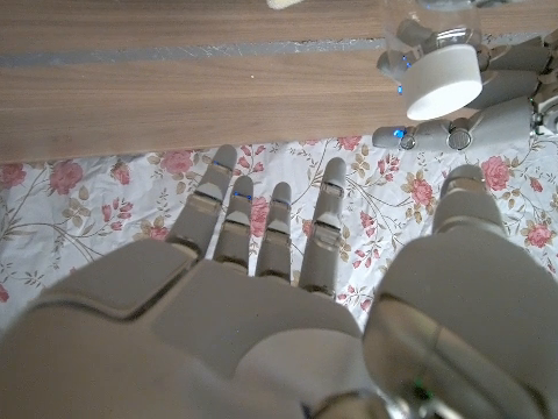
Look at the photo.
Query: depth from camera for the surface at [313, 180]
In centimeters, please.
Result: 56.9 cm
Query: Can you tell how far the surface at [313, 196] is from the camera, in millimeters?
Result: 565 mm
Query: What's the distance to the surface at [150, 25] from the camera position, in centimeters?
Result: 26.6 cm
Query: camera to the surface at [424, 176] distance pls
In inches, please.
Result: 23.2 in
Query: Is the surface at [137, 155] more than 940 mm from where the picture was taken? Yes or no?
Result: no
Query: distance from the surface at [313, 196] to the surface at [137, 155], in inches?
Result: 14.4 in
